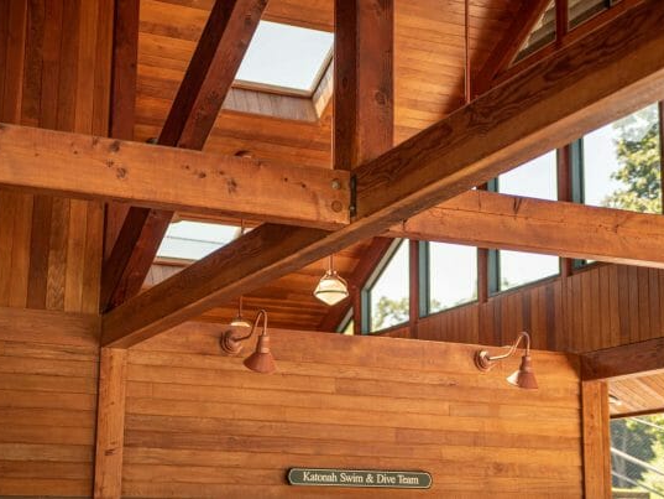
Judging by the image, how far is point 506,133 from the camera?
390cm

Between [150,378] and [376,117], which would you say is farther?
[150,378]

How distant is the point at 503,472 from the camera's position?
9.86m

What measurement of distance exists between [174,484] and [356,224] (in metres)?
4.37

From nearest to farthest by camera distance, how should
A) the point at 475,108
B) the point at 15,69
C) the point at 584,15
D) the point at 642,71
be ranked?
the point at 642,71, the point at 475,108, the point at 15,69, the point at 584,15

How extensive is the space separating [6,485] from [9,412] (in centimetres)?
50

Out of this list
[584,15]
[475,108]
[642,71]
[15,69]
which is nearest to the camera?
[642,71]

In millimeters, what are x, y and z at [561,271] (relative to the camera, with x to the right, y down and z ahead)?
(2099, 203, 10827)

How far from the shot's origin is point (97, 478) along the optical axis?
8.38 metres

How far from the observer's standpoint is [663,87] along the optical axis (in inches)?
130

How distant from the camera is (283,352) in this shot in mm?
9281

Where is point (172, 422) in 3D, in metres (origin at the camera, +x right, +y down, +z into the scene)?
(-1.18, 1.28, 8.83)

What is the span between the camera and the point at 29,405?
836 cm

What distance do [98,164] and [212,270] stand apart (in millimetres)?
1910

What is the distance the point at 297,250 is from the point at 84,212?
374 cm

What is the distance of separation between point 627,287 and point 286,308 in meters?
5.67

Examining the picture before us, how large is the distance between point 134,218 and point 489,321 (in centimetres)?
513

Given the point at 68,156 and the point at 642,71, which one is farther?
the point at 68,156

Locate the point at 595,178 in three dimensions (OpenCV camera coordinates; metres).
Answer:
(2.39, -0.64, 10.77)

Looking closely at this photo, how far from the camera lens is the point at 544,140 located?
150 inches

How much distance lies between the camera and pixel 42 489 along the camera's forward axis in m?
8.24

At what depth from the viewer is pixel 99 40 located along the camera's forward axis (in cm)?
911

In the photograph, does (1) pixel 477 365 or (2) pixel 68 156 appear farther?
(1) pixel 477 365
